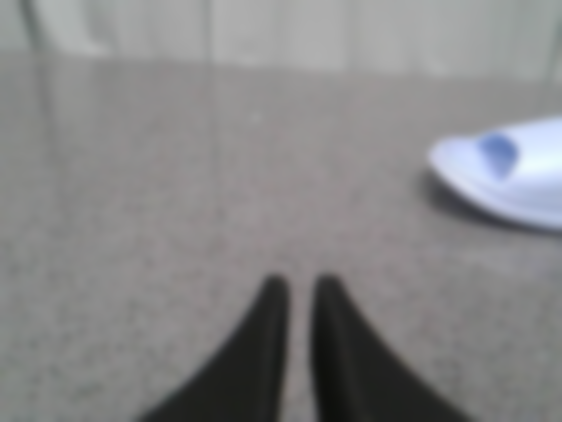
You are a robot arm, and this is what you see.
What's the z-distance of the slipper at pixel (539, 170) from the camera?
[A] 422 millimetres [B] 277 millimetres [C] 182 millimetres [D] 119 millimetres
B
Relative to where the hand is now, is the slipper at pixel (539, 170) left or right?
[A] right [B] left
A
